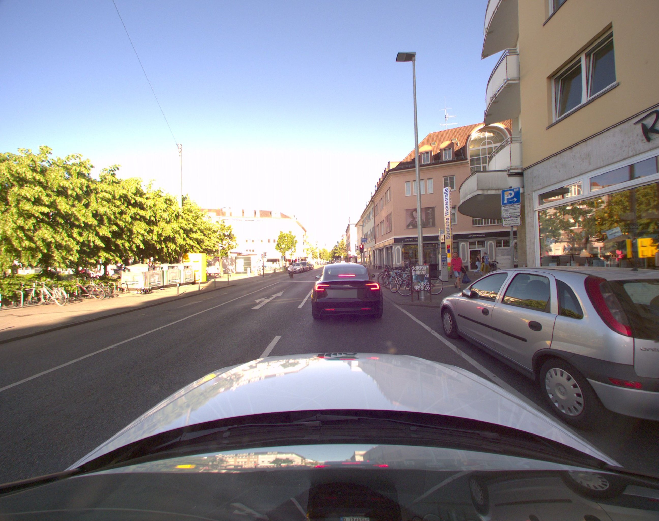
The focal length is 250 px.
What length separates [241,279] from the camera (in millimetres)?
25637

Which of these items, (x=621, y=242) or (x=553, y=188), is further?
(x=553, y=188)

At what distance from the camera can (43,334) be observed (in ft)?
21.1

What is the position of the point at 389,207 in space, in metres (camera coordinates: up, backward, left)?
(6.04, -29.06, -6.57)

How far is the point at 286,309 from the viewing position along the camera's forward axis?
7.94 metres

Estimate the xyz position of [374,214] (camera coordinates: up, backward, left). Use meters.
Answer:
(7.06, -39.47, -6.45)

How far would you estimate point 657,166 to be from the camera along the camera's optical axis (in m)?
5.06

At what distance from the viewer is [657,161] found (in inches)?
199

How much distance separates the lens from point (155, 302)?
10879 mm

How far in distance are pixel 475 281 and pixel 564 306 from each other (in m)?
1.61

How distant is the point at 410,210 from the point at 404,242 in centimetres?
348

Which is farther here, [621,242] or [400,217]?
[400,217]

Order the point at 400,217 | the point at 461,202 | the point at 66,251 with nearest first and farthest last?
the point at 461,202 < the point at 66,251 < the point at 400,217

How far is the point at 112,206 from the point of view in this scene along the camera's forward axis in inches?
508

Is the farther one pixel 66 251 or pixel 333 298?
pixel 66 251

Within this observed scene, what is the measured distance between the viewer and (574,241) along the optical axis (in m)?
7.41

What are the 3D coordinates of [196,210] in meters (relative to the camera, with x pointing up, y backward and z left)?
(4.29, -21.98, 12.31)

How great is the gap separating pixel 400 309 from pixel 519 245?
23.9 ft

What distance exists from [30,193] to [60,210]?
48.8 inches

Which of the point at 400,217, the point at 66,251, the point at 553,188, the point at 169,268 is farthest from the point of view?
the point at 400,217

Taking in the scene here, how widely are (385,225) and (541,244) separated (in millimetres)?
24213

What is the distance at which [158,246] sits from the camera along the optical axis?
52.1ft

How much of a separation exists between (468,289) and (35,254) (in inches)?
626
